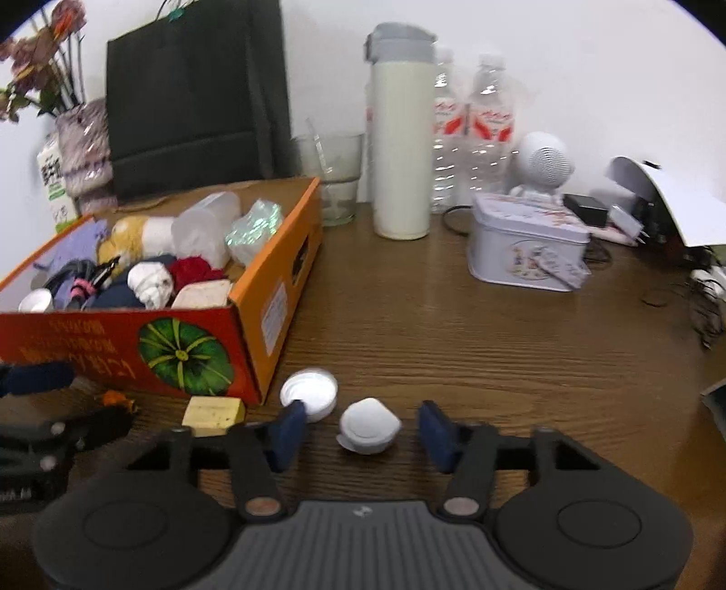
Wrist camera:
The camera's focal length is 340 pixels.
What's the depth of the wooden desk at 454,327 in this frame in mm? 234 mm
how far away is point 237,107 from the camera in this shot
In mm, please. 296 mm
Depth of point 380,465 from the viewer in mm? 153 mm
So how far away from us is point 389,178 in this picture in mm? 310 mm
